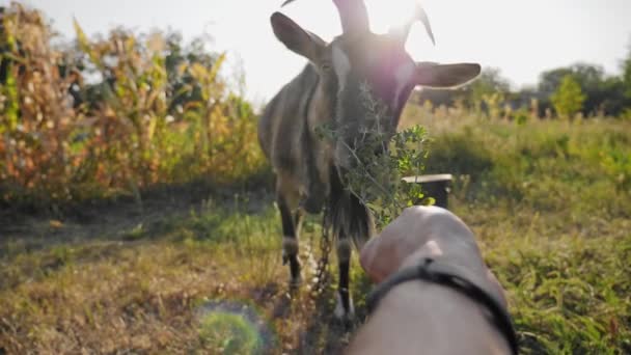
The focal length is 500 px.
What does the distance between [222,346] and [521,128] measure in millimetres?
9846

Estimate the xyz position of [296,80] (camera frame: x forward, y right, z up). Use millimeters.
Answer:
(3988, -154, 779)

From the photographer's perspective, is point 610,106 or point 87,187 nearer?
point 87,187

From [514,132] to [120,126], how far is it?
7.79 m

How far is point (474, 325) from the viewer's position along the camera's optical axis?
61cm

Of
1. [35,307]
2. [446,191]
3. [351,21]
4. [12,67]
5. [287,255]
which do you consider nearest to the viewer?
[446,191]

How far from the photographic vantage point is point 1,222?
19.0 feet

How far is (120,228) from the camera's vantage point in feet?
19.4

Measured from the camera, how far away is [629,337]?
9.77ft

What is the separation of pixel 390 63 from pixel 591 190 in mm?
4815

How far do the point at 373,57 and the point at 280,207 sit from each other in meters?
1.79

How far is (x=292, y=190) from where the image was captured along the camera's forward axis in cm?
396

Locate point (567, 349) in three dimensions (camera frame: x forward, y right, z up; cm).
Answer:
(288, 146, -99)

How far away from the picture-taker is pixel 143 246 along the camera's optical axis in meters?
5.11

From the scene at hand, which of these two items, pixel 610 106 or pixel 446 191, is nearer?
pixel 446 191

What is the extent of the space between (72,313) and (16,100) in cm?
379

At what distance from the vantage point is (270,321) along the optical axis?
11.0 feet

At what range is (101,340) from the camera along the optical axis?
3.05m

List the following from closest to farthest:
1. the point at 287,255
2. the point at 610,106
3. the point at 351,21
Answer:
the point at 351,21 < the point at 287,255 < the point at 610,106

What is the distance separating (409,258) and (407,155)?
0.70 meters

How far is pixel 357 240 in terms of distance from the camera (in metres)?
2.92

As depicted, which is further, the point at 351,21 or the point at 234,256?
the point at 234,256

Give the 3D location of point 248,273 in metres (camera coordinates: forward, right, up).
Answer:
(4.00, -0.54, -0.77)
